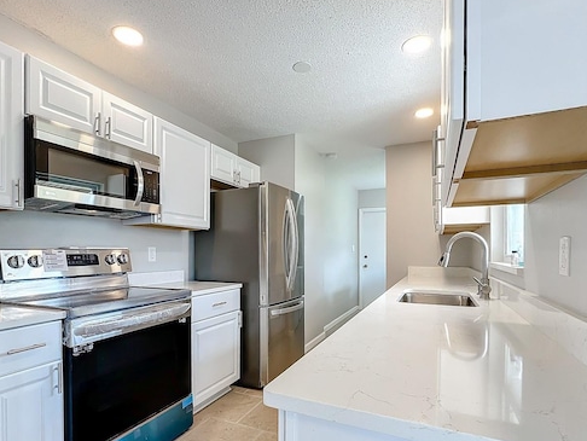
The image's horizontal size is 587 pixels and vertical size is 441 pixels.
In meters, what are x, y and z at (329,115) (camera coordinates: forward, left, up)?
(3.01, -0.31, 0.92)

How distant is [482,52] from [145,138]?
6.88 feet

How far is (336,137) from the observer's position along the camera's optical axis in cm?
360

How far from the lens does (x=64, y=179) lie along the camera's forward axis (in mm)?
1659

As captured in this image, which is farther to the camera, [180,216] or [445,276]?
[445,276]

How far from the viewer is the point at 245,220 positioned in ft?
9.02

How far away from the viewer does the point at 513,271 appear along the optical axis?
171cm

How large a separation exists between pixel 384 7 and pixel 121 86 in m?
1.82

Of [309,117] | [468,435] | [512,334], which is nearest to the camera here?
[468,435]

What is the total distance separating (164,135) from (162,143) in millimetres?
62

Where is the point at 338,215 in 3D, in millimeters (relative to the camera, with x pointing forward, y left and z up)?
(5119, -686, 60)

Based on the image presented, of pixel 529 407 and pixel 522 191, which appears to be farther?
pixel 522 191

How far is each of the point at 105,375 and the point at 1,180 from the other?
3.25 feet

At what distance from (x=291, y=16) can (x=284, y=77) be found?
23.8 inches

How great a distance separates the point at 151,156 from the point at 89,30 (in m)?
0.72

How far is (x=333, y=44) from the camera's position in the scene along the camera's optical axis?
6.52 ft

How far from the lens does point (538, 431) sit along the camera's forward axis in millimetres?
523

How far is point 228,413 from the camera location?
2.24 m

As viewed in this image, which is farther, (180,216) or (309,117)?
(309,117)

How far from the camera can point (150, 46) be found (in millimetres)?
1996

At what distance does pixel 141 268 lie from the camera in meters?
2.45

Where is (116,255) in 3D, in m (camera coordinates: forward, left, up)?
(2.20, 1.18, -0.24)

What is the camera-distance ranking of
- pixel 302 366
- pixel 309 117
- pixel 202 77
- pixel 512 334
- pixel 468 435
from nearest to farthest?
pixel 468 435
pixel 302 366
pixel 512 334
pixel 202 77
pixel 309 117
